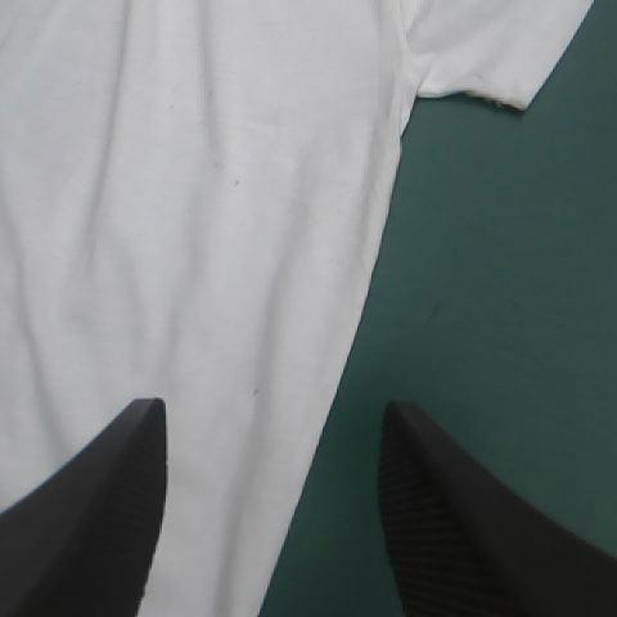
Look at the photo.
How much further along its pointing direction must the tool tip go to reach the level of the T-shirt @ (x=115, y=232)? Still 224 mm.
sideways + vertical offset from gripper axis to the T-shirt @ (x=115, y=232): Shift 83 mm left and 24 mm down.
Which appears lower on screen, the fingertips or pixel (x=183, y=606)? Pixel (x=183, y=606) is lower in the picture.
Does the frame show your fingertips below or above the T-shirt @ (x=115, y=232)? The fingertips appear below the T-shirt @ (x=115, y=232) in the frame.
